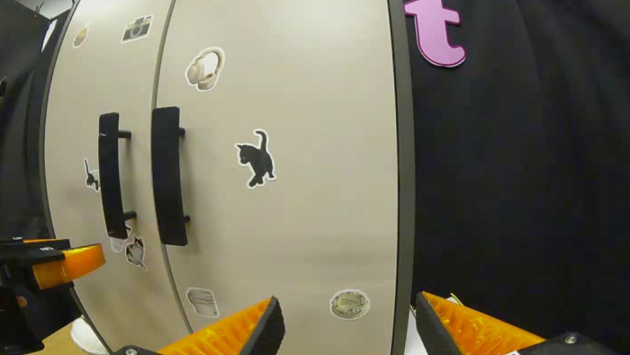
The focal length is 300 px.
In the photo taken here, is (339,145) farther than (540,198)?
No

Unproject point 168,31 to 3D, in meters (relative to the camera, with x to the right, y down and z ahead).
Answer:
(-0.170, -0.180, 0.256)

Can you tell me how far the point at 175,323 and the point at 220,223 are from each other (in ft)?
0.563

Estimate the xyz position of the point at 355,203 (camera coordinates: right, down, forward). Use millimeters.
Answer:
(38, 28, 267)

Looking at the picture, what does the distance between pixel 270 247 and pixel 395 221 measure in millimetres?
124

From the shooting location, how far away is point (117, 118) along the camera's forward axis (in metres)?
0.224

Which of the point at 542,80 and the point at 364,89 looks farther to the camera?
the point at 542,80

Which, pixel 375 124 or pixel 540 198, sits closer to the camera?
pixel 375 124

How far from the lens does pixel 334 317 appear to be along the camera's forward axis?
0.279 m

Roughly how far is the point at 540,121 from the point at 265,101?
88.4cm

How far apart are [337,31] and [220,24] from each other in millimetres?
125

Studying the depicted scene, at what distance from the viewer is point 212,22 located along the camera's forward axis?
0.256 metres

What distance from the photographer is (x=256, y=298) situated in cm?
27.8

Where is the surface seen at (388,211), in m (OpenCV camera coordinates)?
(0.069, 0.037, 0.266)

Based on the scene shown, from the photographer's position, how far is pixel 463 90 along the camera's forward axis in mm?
723

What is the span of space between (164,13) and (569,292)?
1.227 meters

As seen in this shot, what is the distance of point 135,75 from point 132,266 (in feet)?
0.808

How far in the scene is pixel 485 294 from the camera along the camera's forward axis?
723mm

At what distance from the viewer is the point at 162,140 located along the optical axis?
22.7 cm

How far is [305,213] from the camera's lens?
26.8cm

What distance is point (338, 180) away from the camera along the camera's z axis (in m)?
0.266
